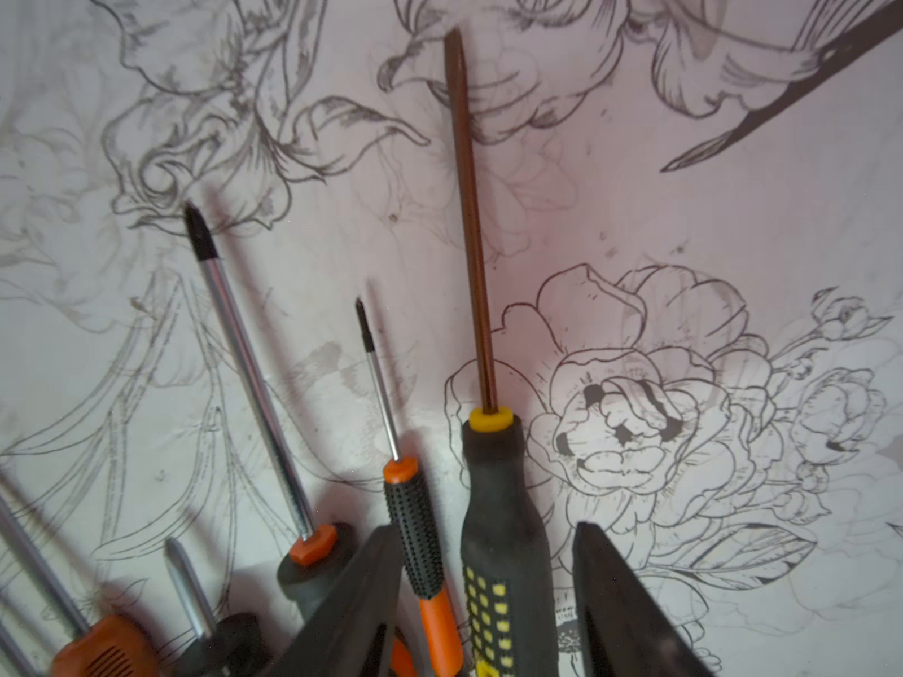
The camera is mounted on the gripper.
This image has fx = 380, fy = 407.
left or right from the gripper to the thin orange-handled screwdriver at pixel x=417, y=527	left
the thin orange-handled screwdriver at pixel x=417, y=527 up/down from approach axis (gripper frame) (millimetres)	down 20
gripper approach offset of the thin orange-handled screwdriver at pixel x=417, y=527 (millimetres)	21
